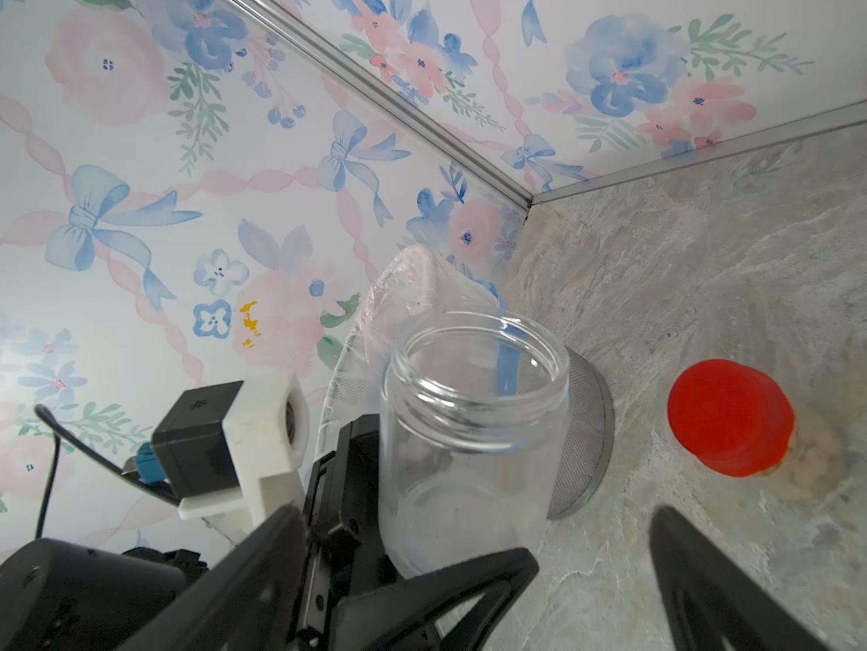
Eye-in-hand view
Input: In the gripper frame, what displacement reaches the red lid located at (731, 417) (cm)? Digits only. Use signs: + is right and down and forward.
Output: (16.2, 8.8, 13.5)
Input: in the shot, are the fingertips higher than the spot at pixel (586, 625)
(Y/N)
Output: Y.
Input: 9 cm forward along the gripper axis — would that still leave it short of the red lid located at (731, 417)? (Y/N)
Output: Y.
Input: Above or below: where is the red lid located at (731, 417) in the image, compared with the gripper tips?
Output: Above.
